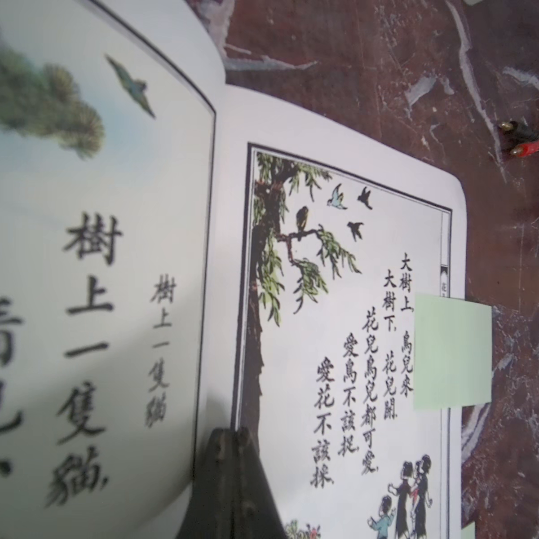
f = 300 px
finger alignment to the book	26 mm left and 60 mm up.
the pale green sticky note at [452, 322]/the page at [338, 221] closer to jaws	The page.
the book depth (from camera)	66 mm.
